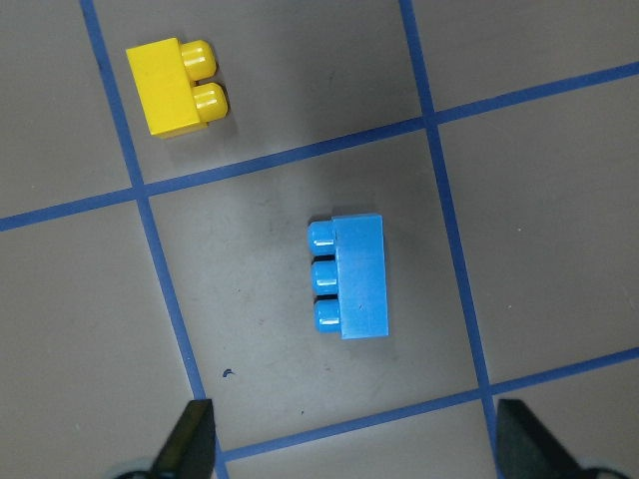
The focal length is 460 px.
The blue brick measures 5.7 centimetres across.
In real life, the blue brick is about 9.5 centimetres long.
